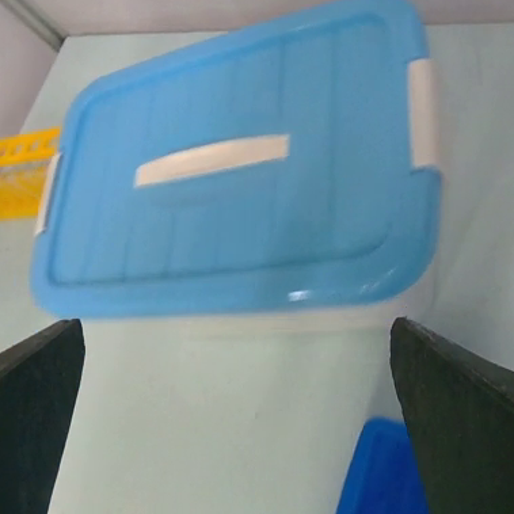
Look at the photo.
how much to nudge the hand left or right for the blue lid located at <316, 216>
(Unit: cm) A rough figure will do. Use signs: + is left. -5
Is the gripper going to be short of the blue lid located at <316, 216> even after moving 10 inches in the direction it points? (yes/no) No.
